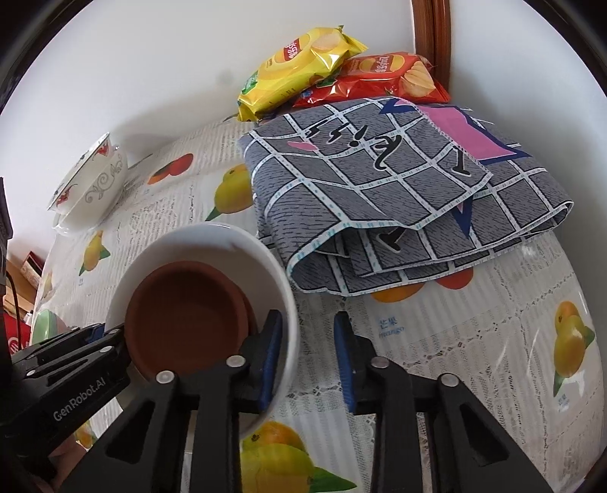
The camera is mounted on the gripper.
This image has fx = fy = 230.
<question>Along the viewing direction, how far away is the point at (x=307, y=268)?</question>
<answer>0.123 metres.</answer>
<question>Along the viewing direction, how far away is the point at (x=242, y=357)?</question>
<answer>0.078 metres.</answer>
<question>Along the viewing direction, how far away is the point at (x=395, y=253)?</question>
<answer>0.134 metres.</answer>
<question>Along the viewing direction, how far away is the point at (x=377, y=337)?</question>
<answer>0.134 metres.</answer>
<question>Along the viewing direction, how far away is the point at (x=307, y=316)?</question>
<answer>0.148 metres.</answer>
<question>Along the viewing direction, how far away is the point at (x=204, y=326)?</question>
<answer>0.117 metres.</answer>
